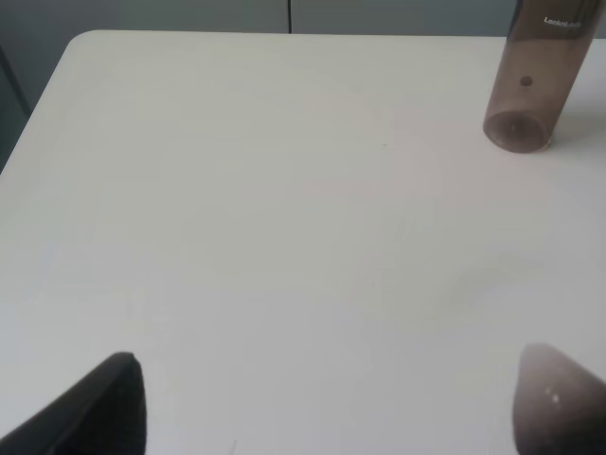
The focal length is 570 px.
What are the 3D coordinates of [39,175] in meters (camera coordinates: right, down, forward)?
(-0.231, -0.043, 0.511)

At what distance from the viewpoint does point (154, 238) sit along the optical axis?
467 mm

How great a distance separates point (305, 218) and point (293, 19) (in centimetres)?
40.4

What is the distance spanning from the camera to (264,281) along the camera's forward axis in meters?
0.441

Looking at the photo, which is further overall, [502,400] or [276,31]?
[276,31]

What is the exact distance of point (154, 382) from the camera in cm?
38.7

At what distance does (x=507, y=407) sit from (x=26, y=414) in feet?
1.017

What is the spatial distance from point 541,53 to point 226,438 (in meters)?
0.378

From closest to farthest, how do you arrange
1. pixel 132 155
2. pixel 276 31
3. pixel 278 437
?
pixel 278 437, pixel 132 155, pixel 276 31

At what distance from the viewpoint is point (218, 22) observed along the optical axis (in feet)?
2.559

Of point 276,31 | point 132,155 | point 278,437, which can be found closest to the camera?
point 278,437

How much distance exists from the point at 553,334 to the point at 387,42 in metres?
0.377

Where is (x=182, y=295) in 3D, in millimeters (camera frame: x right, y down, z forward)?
(-90, 53, 432)

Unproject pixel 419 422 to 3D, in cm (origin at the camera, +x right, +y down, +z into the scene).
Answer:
(7.6, 12.7, 37.3)

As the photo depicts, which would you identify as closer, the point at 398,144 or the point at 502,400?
the point at 502,400

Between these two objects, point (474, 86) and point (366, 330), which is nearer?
point (366, 330)

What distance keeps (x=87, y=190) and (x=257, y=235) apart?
15.6cm

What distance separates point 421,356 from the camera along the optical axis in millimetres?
402

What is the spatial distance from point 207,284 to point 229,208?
79mm

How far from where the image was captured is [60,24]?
0.786 m

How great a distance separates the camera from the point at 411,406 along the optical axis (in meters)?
0.379

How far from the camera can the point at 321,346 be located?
0.406m

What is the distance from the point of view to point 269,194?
0.500 metres
